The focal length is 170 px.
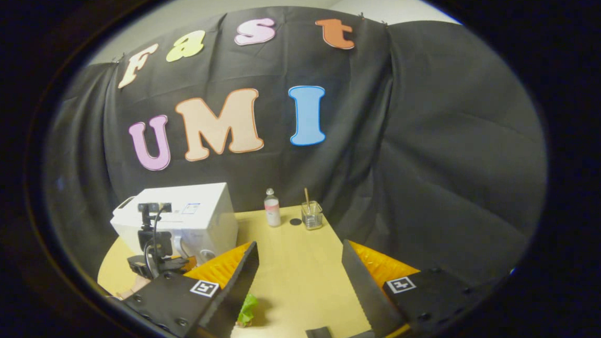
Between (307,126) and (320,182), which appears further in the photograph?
(320,182)

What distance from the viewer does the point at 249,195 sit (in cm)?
76.6

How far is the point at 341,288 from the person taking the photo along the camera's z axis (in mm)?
365

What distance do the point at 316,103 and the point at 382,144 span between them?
397 mm

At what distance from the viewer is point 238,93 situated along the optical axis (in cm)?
58.9

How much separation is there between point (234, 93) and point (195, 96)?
181 millimetres

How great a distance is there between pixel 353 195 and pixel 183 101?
39.90 inches

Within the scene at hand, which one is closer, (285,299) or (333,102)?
(285,299)

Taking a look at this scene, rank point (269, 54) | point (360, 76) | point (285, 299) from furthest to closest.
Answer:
point (360, 76) > point (269, 54) > point (285, 299)

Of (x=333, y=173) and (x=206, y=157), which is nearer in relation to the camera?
(x=206, y=157)

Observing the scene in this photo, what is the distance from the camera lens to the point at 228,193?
0.60m

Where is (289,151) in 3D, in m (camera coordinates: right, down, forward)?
(-0.049, -0.086, 0.737)

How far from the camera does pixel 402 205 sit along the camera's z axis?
0.68 meters

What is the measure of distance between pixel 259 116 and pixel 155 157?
0.57m

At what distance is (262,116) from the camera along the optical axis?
649mm

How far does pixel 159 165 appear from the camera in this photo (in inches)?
24.09

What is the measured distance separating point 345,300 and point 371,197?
66.1cm

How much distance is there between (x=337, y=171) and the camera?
2.698 ft

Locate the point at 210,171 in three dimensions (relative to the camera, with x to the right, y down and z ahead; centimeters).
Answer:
(-40.6, 0.9, 68.3)

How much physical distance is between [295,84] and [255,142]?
329 mm

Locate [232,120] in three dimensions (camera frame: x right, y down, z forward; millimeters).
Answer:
(-276, -229, 626)

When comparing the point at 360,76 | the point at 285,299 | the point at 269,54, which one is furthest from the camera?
the point at 360,76

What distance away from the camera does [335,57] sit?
1.981 feet
